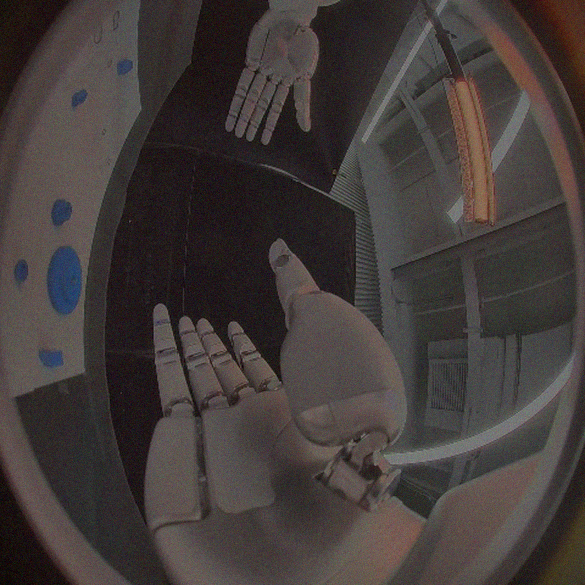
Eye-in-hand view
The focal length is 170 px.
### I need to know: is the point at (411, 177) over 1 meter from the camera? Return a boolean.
true

